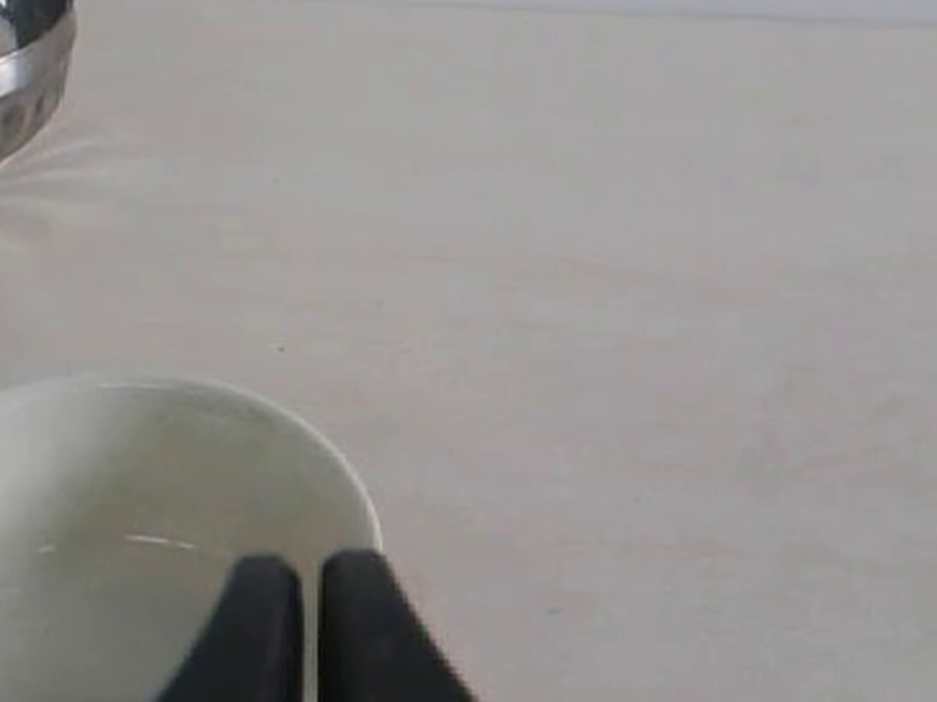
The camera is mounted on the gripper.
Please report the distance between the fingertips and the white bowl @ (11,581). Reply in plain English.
Distance from the claw tips to the white bowl @ (11,581) is estimated at 24.3 centimetres.

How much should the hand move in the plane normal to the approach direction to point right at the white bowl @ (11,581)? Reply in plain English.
The sideways and vertical offset from the gripper's axis to the white bowl @ (11,581) is 8.1 centimetres to the left and 11.8 centimetres down.

